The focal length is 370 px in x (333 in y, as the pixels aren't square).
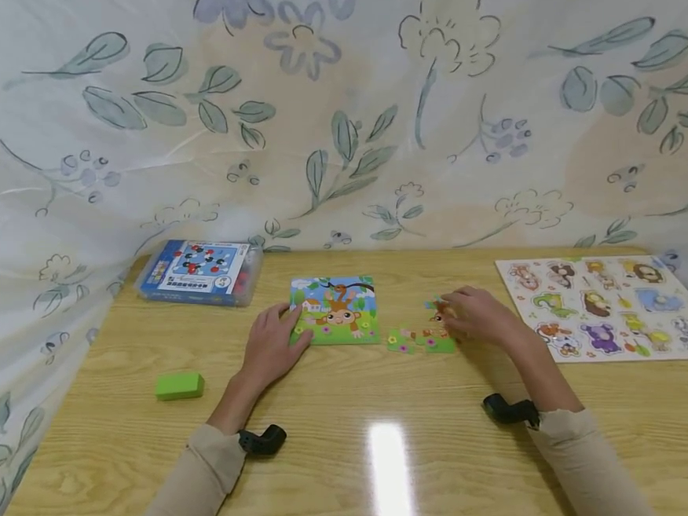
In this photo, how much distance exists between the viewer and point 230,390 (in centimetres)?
49.3

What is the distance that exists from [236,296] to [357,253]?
0.250 metres

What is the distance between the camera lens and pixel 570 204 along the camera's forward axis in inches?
26.06

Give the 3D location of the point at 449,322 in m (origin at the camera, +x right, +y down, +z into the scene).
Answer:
(0.166, 0.113, 0.590)

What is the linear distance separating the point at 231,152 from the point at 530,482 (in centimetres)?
63.0

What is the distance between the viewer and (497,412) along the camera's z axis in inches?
19.63

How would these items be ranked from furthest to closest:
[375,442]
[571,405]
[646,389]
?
[646,389] > [375,442] > [571,405]

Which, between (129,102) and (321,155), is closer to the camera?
(129,102)

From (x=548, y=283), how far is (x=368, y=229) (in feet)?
1.103

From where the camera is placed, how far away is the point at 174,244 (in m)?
0.694

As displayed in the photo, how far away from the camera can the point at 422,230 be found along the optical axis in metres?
0.699

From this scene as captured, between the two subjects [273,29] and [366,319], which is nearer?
[273,29]

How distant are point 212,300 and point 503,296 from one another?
0.500m

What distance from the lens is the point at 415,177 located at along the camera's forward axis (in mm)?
602

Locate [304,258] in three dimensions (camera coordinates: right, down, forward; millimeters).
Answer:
(-79, 1, 732)

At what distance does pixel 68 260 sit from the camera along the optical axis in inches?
18.87

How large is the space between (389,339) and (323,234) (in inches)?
9.83

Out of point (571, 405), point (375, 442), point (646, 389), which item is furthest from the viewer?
point (646, 389)

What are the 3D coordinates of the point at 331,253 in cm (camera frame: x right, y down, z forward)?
(-2.6, -0.9, 73.4)

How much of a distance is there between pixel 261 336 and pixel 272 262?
20.9 cm

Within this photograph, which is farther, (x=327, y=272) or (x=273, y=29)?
(x=327, y=272)

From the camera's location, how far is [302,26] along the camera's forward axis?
438mm

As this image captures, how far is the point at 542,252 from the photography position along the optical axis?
744 mm
